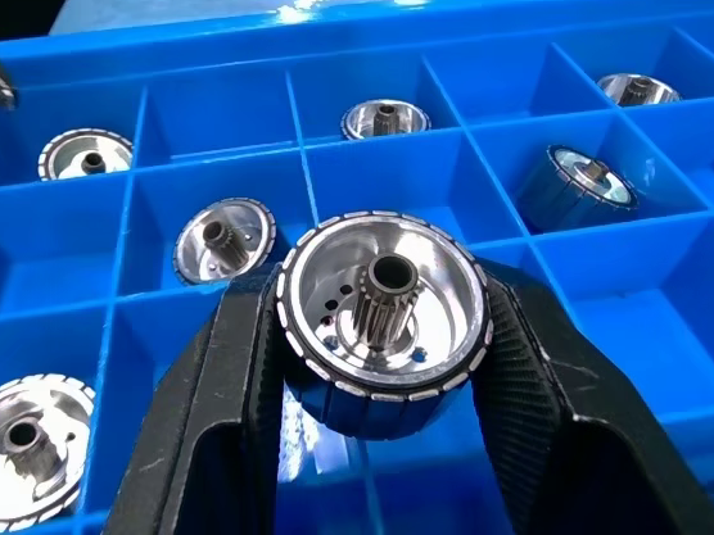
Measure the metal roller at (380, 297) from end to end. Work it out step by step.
Physical size ≈ 3.9 cm
Opposite edges: (368, 212), (402, 437)
Size in the image = √((402 - 368)² + (437 - 212)²) = 228 px
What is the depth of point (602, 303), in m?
0.155
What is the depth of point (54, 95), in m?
0.186
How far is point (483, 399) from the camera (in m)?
0.087
